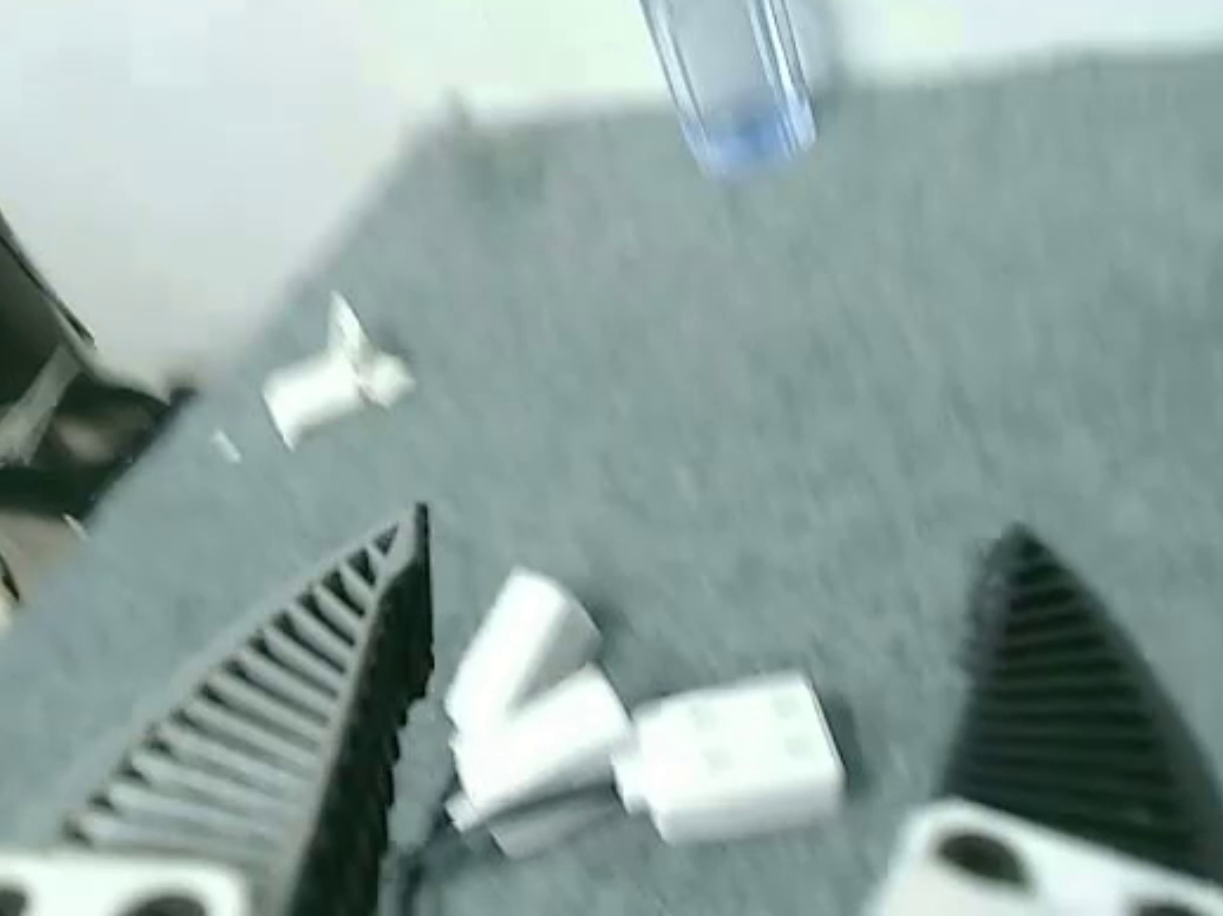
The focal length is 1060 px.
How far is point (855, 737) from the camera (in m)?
0.297
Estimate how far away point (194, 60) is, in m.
0.734
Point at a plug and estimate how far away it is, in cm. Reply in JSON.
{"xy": [740, 761], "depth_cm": 28.0}
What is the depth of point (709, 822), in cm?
28.1
